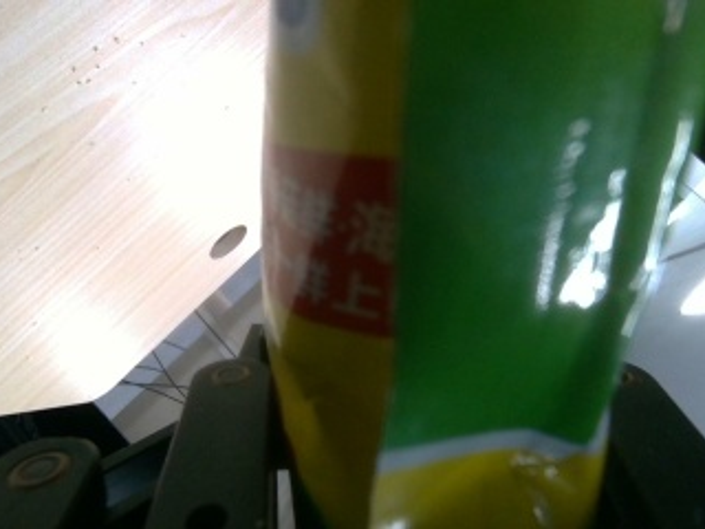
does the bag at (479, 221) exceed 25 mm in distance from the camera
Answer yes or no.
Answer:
Yes.
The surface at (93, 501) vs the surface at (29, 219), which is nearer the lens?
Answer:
I'd say the surface at (93, 501).
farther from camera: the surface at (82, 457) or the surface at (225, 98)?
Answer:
The surface at (225, 98) is deeper.
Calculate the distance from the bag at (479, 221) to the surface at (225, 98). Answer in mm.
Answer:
Best guess: 320 mm.
